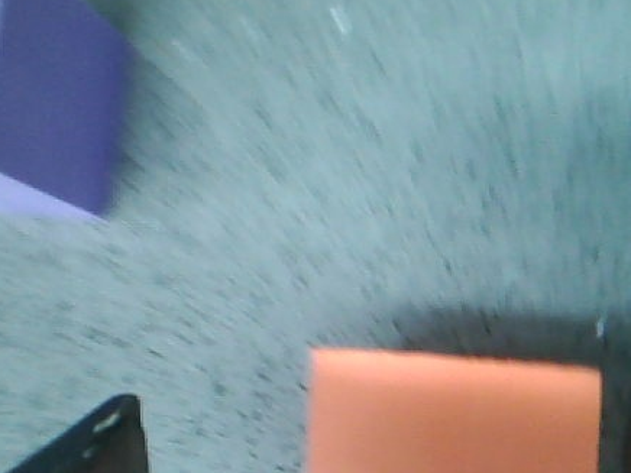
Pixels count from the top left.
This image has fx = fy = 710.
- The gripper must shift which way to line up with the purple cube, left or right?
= left
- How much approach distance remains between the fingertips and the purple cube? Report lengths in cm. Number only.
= 9.6
